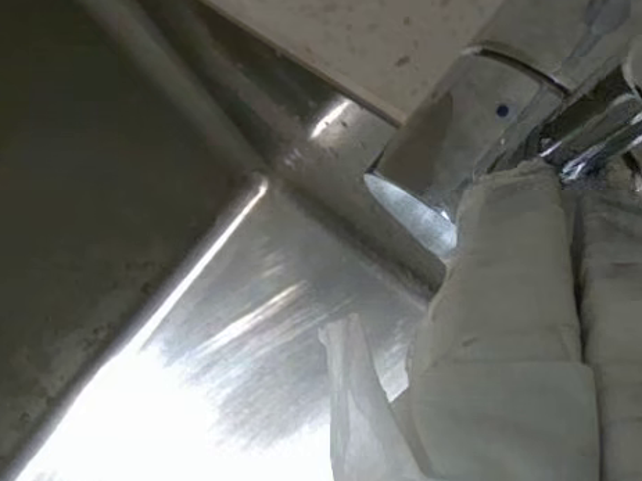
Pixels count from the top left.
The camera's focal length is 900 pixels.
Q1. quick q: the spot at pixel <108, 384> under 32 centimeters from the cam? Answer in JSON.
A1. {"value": false}

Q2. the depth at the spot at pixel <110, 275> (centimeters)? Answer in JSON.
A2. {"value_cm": 47.9}

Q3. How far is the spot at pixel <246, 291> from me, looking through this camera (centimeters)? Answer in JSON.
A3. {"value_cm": 49.8}

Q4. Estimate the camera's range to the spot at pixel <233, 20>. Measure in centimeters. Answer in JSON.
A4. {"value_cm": 29.9}

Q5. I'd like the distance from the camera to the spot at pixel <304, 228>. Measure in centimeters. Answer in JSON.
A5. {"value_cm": 49.7}

